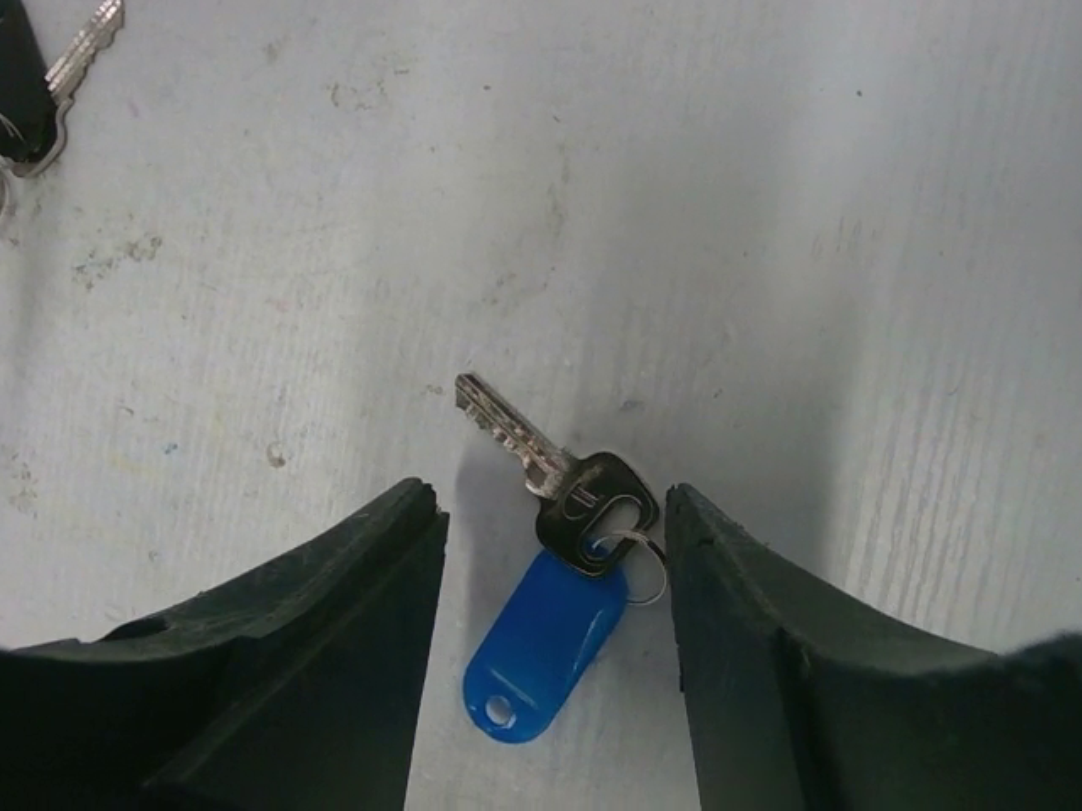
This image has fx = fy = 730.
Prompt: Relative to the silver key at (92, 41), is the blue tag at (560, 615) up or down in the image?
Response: Down.

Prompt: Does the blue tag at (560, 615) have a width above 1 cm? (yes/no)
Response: Yes.

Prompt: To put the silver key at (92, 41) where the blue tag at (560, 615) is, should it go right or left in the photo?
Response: Right.

